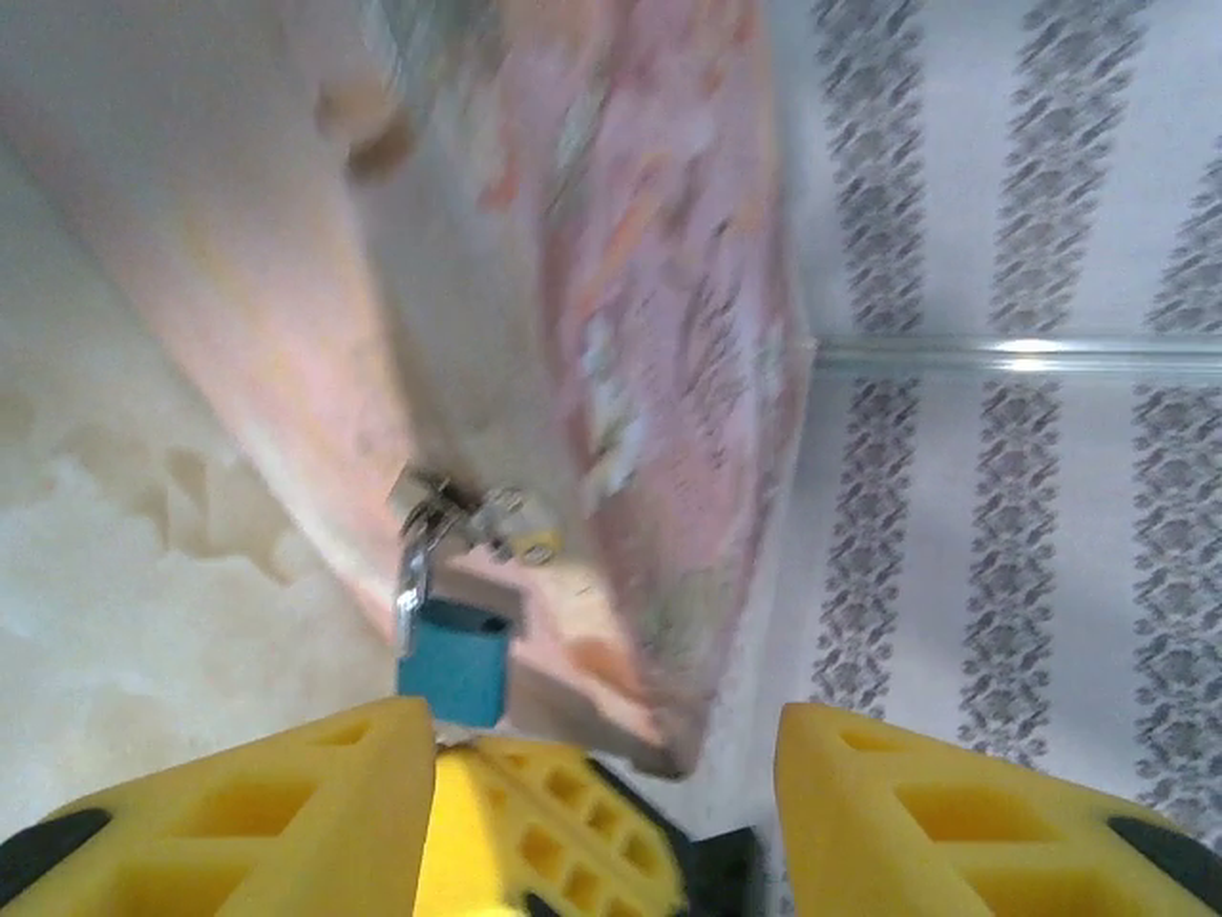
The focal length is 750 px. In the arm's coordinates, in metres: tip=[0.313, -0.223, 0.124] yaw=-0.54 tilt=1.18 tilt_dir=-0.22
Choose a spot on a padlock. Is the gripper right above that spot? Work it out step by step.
Padlock: pixel (455, 660)
Going straight down, the gripper lands at: (52, 608)
Offset right in the image: about 0.047 m
Offset up in the image: about -0.018 m
Image right, in the arm's axes = (cos(yaw), sin(yaw)) = (cos(-0.54), sin(-0.54)) = (0.858, -0.514)
Image up, in the arm's axes = (-sin(yaw), cos(yaw)) = (0.514, 0.858)
Move = offset right * image right + offset up * image up = 0.047 * (0.858, -0.514) + (-0.018) * (0.514, 0.858) = (0.031, -0.040) m
Goal = tip + move = (0.313, -0.223) + (0.031, -0.040) = (0.344, -0.263) m
Length of the move = sqrt(0.031^2 + (-0.040)^2) = 0.051 m
Lined up (within 0.02 m)? 0.051 >= 0.02, so no
